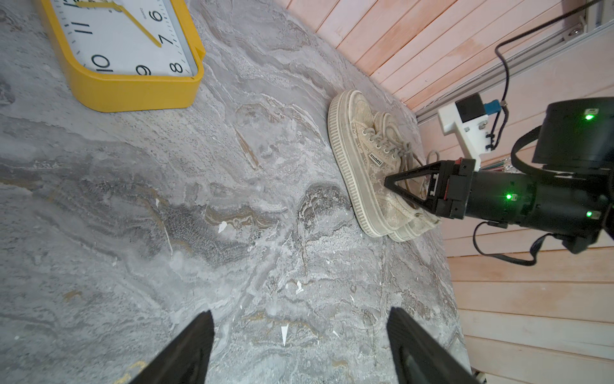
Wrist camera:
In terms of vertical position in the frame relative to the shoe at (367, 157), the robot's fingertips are further down.
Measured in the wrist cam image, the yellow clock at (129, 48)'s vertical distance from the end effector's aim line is 110 mm up.
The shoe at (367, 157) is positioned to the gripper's right.
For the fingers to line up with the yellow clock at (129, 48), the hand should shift 143 mm to the left.
